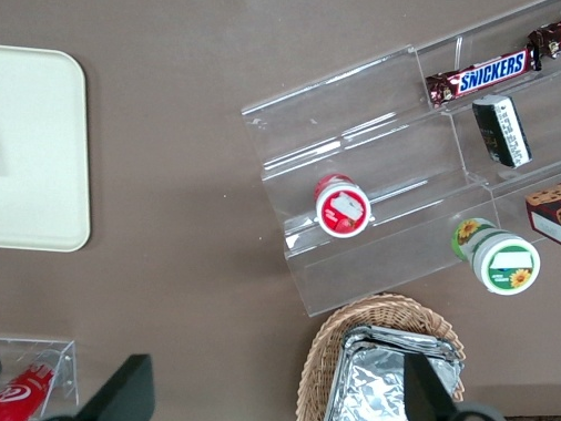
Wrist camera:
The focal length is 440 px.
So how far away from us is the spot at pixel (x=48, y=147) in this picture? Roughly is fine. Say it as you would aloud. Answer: Five hundred ninety-eight millimetres
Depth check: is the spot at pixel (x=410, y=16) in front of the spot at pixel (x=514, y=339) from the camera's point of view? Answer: Yes
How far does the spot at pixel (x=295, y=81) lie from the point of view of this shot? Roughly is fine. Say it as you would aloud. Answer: Five hundred fifty-three millimetres
